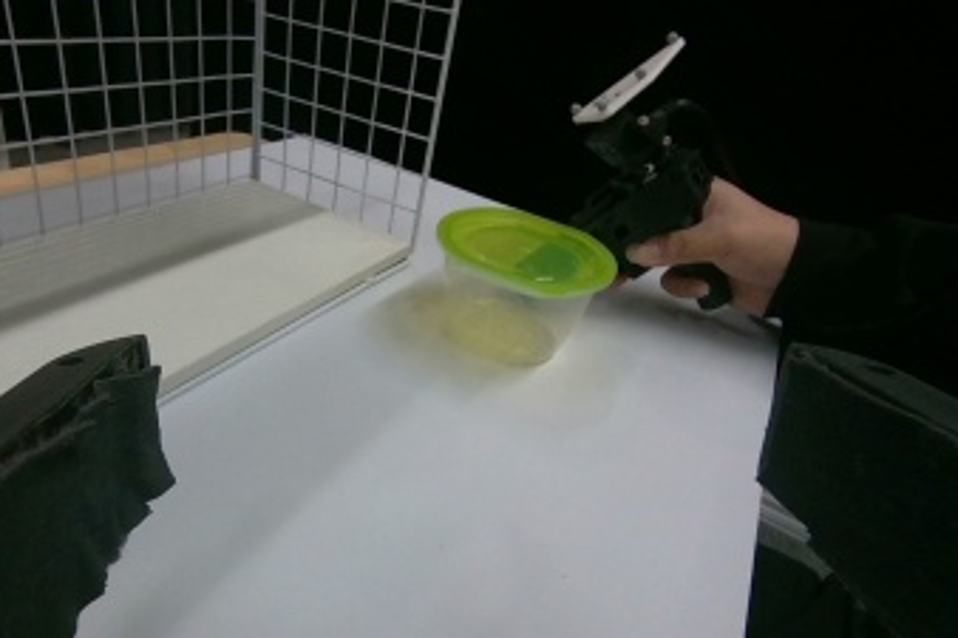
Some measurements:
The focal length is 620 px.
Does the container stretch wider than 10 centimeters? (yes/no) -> no
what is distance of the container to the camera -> about 34 centimeters
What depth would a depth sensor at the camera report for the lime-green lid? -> about 39 centimeters
